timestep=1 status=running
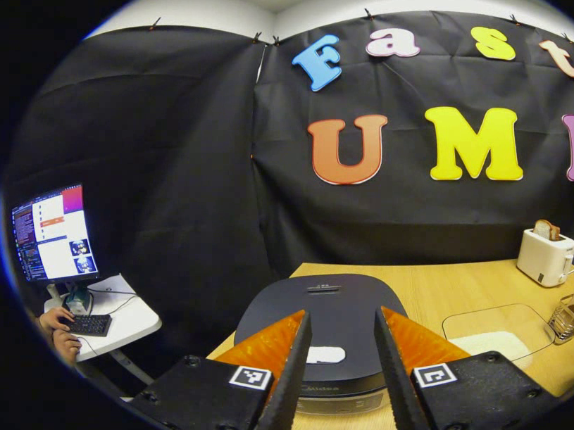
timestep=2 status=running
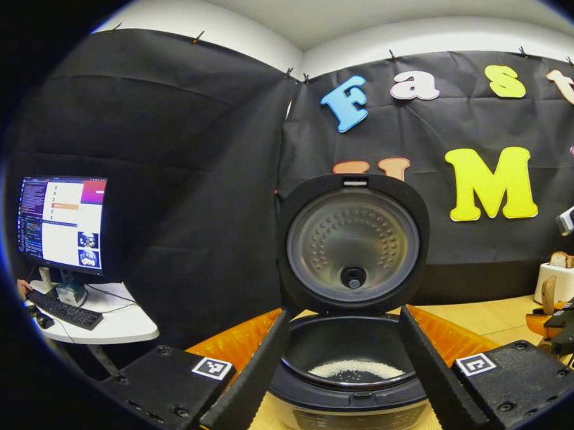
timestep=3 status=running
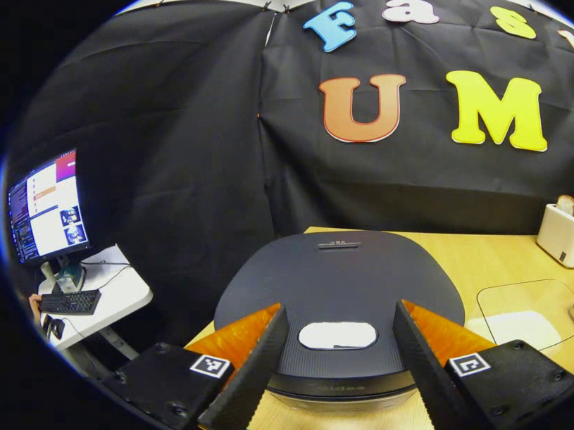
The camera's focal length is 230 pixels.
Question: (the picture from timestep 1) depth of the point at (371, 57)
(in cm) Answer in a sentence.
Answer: I'd estimate 62.1 cm.

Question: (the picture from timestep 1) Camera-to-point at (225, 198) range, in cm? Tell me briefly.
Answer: Roughly 92.4 cm from the viewpoint.

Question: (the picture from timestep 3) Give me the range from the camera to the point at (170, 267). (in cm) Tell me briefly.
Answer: Looks like 77.4 cm.

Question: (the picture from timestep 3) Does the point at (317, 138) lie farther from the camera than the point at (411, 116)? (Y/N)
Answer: Y

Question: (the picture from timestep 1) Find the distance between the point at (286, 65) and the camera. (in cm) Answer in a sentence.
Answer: The depth is 85.5 cm.

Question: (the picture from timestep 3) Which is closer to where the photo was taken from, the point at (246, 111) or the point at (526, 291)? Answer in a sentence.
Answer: That would be the point at (526, 291).

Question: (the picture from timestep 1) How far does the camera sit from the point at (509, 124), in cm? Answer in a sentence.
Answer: The camera is 36.4 cm from the point at (509, 124).

